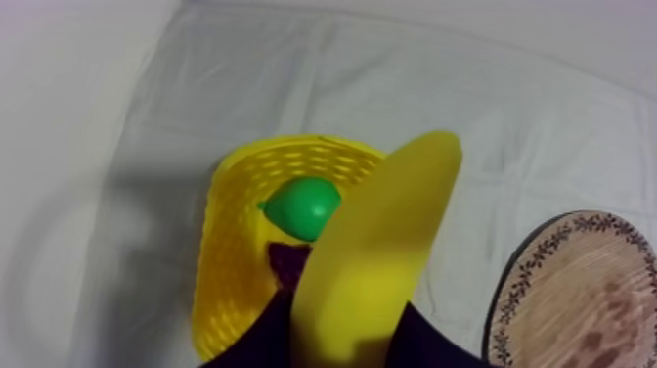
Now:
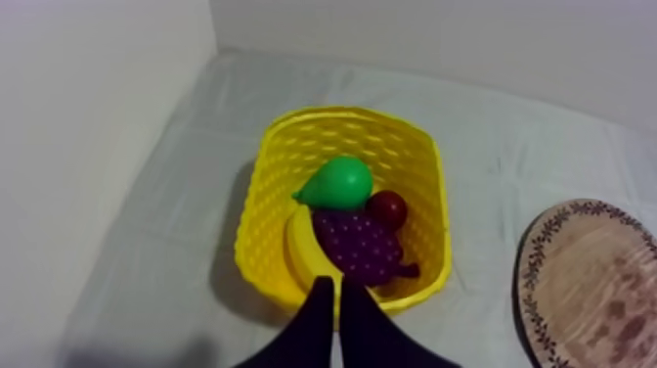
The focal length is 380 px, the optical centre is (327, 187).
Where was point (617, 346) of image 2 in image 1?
out of view
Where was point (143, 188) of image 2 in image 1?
[111, 197]
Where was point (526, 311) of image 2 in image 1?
[494, 348]
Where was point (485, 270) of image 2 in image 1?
[463, 297]
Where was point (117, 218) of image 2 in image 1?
[94, 235]
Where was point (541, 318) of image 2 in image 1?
[508, 354]
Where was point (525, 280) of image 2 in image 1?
[501, 313]
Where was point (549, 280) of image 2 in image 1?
[529, 311]
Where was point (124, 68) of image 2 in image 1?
[54, 91]
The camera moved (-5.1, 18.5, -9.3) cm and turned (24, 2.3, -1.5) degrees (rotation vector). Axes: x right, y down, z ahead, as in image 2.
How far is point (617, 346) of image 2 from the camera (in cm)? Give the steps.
Match in image 1: out of view, so can't triangulate
Depth ~ 32.1 cm
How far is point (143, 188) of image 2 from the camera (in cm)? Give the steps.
Match in image 1: (111, 197)
Lens distortion: too large to triangulate
Depth ~ 49.0 cm
